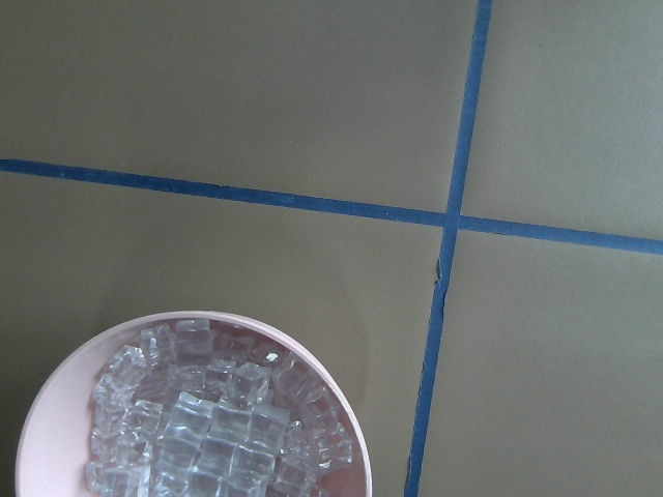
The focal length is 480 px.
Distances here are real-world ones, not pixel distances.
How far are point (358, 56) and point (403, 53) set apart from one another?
0.105 ft

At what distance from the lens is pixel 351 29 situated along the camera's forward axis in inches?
13.60

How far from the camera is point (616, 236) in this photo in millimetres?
351

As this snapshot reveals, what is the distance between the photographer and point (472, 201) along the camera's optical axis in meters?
0.35

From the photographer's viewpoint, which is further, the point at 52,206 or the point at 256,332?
the point at 52,206

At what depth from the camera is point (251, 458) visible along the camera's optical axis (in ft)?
1.00

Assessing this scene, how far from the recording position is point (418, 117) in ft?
1.14

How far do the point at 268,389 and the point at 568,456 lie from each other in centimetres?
23.6

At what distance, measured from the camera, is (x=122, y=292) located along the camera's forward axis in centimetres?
36.2

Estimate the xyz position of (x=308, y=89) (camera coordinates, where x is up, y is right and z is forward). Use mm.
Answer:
(115, -18, 349)

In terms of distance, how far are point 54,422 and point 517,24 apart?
40.3 cm

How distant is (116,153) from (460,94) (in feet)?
0.84

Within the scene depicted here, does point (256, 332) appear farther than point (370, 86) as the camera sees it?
No

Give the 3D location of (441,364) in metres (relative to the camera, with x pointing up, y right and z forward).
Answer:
(-0.089, 0.082, 0.361)

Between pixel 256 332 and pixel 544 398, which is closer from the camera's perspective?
pixel 256 332

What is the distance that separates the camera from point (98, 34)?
0.35 meters

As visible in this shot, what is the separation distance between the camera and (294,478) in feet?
1.02

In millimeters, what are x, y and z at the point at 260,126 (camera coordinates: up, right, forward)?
(88, -53, 352)

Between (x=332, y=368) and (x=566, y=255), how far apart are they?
193mm

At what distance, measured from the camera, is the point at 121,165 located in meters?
0.36

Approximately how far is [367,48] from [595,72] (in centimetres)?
16.4
